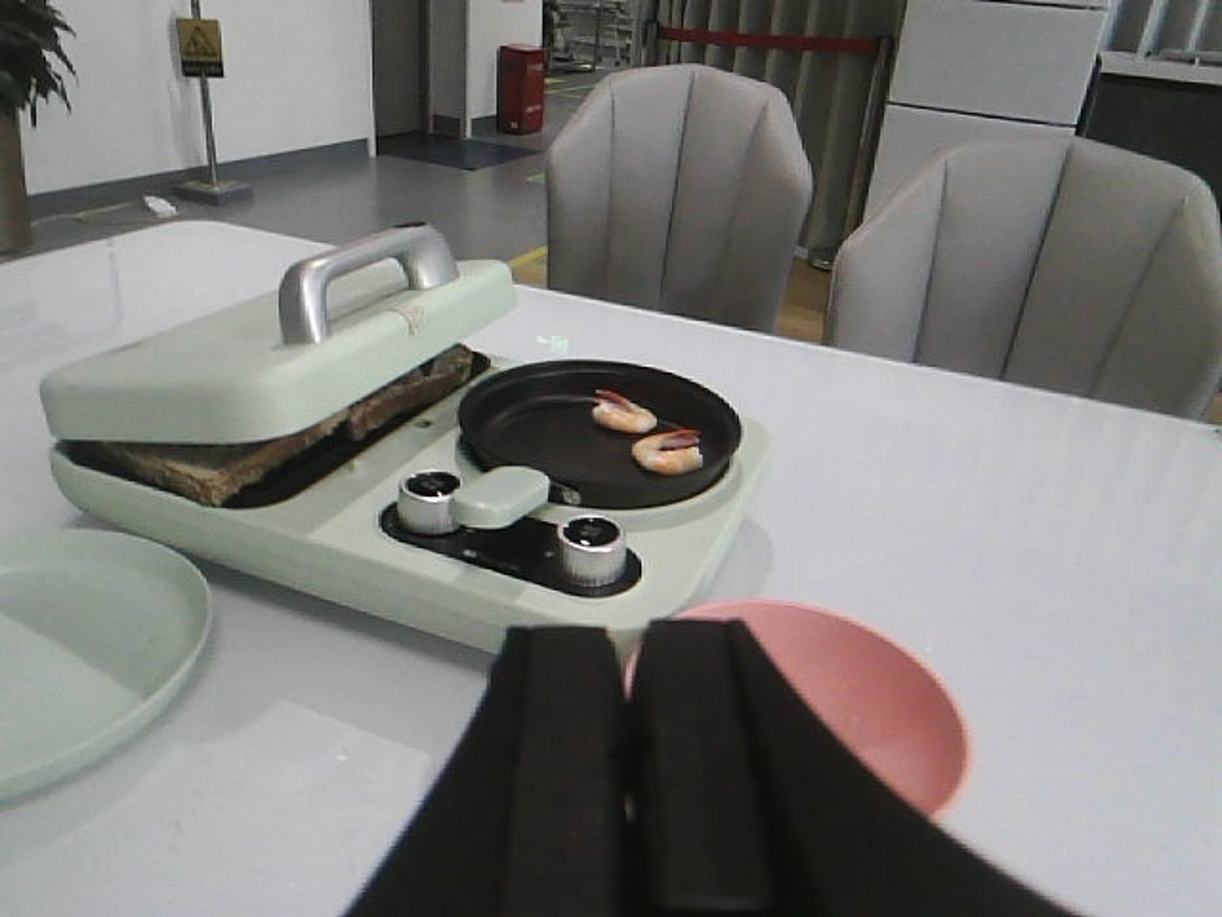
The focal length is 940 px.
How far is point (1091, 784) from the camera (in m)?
0.423
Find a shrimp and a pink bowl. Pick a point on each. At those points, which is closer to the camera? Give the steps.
Shrimp: pixel (663, 453), depth ≈ 53.7 cm
Pink bowl: pixel (888, 707), depth ≈ 39.3 cm
Comparison: 39.3 < 53.7
Answer: pink bowl
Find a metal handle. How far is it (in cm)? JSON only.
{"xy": [417, 247], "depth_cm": 53.6}
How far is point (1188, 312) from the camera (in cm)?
110.1
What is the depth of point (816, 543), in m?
0.587
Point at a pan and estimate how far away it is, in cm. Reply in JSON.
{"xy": [527, 419], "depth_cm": 57.8}
